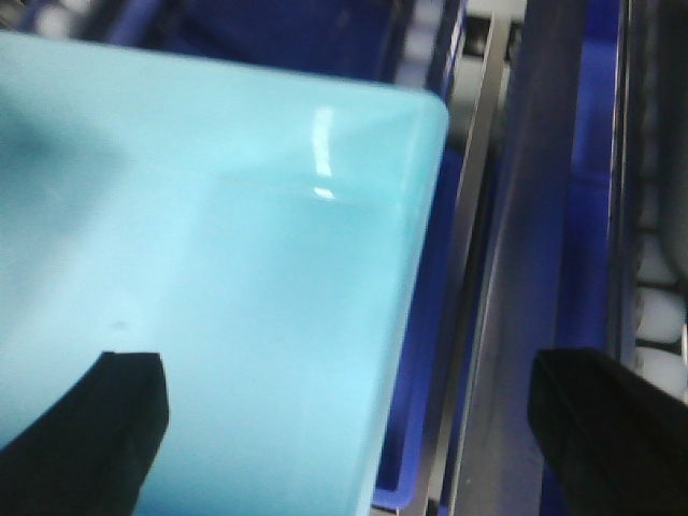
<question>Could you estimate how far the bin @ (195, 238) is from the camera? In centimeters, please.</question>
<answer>32.2 cm</answer>
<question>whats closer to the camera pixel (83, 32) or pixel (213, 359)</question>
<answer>pixel (213, 359)</answer>
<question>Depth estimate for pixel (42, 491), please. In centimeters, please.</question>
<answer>7.3 cm</answer>
